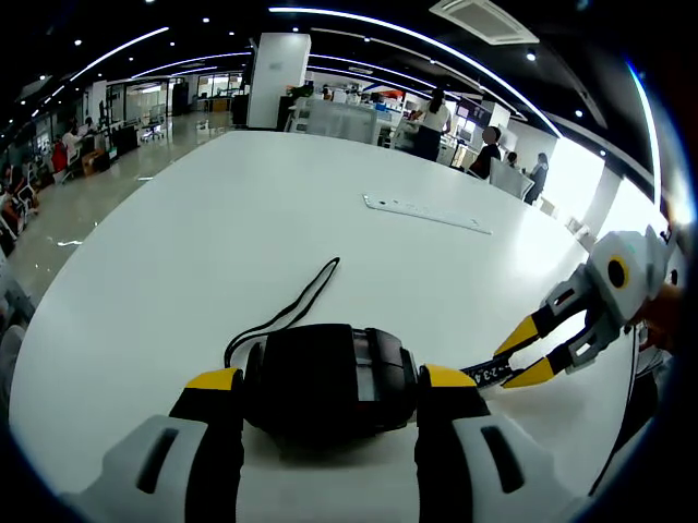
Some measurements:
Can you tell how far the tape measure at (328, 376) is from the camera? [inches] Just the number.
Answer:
3.2
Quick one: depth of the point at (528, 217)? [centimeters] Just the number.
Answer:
71.2
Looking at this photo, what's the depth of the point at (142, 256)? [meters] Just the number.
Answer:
0.191
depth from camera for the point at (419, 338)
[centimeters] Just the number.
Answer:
19.2
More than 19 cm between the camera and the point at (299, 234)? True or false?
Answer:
True.
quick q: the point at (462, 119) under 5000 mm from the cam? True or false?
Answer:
True.
